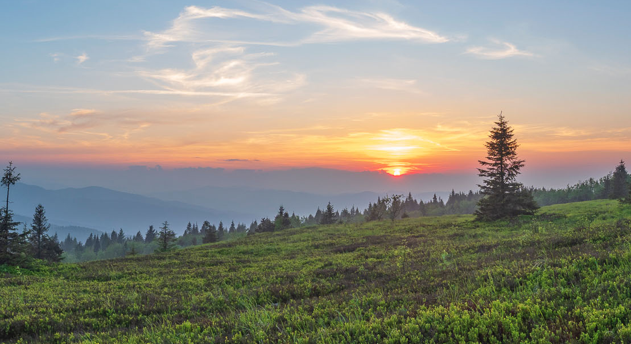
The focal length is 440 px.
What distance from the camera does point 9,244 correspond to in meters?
30.6

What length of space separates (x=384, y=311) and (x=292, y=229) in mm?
54058

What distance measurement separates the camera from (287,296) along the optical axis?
47.0ft

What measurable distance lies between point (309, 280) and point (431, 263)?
187 inches

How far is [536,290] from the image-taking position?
9516 millimetres

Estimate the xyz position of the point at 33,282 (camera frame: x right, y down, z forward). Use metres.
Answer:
(-14.15, 5.57, 21.03)

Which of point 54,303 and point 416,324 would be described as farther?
point 54,303

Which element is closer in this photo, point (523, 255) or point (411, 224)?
point (523, 255)

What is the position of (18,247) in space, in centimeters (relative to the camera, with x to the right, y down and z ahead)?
(-2250, 571, 3153)

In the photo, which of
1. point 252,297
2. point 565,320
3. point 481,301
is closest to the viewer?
point 565,320

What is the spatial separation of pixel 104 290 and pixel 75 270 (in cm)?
1243

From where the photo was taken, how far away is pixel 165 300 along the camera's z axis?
15.0 meters

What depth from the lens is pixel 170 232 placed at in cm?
6421

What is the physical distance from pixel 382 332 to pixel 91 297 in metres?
12.2

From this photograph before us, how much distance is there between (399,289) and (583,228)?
1346 centimetres

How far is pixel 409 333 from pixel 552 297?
3.19 metres

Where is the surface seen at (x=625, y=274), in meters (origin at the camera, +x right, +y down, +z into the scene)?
(6.40, 2.15, 9.78)

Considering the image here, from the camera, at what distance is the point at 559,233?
20470mm

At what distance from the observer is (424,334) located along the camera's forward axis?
25.1 feet

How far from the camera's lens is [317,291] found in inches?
578

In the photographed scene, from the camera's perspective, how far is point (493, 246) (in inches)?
826

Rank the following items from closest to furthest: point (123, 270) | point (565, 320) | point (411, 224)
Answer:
point (565, 320) → point (123, 270) → point (411, 224)

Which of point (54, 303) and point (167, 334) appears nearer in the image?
point (167, 334)
